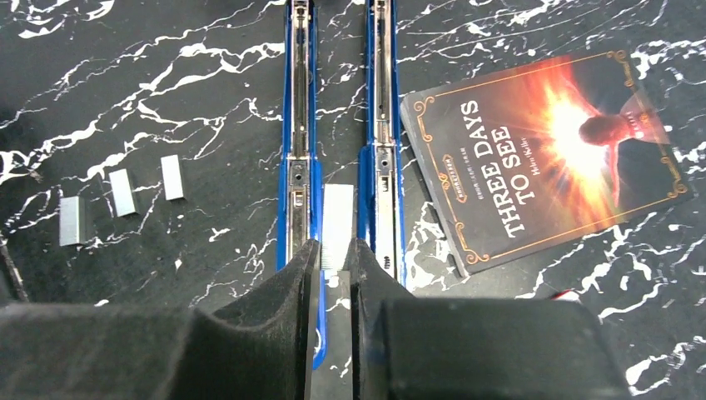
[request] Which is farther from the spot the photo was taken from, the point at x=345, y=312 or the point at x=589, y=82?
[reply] point at x=589, y=82
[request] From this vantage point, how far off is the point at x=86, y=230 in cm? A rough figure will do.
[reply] 26
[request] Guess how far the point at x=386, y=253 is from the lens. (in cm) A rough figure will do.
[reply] 24
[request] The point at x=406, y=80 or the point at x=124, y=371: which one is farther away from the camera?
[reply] point at x=406, y=80
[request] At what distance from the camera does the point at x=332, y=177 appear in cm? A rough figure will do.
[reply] 28
